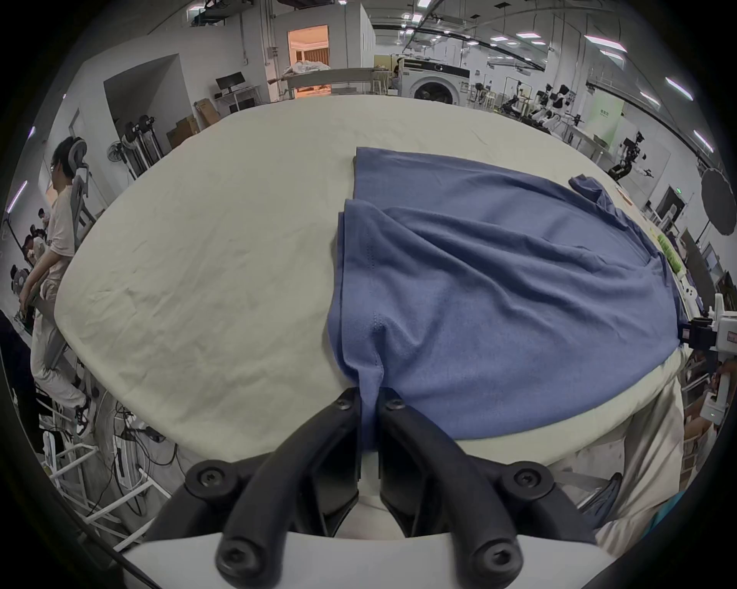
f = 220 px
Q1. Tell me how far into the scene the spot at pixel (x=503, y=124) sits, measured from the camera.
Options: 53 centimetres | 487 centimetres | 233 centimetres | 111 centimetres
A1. 53 centimetres

